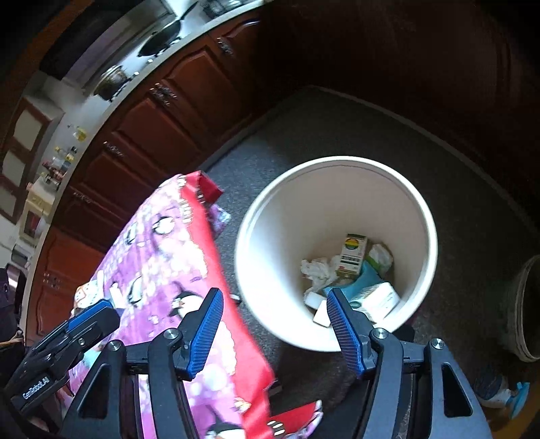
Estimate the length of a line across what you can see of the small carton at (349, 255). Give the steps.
Physical span ≈ 5.2 cm
Opposite edges: (340, 253), (363, 259)
Apparent span = sqrt((363 - 340)^2 + (259 - 253)^2) = 24 px
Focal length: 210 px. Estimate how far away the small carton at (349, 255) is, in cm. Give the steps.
Depth = focal length * physical span / apparent span = 210 * 5.2 / 24 = 45.5 cm
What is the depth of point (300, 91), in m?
1.131
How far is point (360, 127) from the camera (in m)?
0.868
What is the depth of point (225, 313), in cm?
20.3
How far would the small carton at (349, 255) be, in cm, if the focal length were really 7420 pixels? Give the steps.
Depth = focal length * physical span / apparent span = 7420 * 5.2 / 24 = 1607.7 cm
